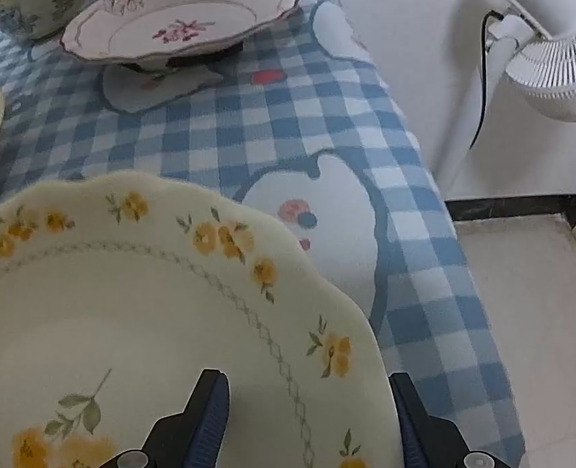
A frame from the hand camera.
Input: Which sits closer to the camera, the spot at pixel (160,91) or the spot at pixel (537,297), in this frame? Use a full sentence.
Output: For the spot at pixel (160,91) versus the spot at pixel (537,297), closer to the camera is the spot at pixel (160,91).
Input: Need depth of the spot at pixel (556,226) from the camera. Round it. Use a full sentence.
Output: The spot at pixel (556,226) lies at roughly 1.08 m from the camera.
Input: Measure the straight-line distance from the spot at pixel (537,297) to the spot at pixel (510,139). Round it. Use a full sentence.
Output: The estimated distance from the spot at pixel (510,139) to the spot at pixel (537,297) is 0.42 m.
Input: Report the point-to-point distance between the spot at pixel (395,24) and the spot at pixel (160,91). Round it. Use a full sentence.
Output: The estimated distance from the spot at pixel (160,91) to the spot at pixel (395,24) is 0.51 m.
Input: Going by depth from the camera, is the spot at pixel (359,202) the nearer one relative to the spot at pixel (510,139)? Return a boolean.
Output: true
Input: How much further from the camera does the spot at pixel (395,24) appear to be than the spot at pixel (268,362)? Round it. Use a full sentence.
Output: Compared with the spot at pixel (268,362), the spot at pixel (395,24) is farther from the lens by 0.48 m.
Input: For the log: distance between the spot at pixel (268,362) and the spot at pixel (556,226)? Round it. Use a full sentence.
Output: The actual distance between the spot at pixel (268,362) and the spot at pixel (556,226) is close to 1.27 m.
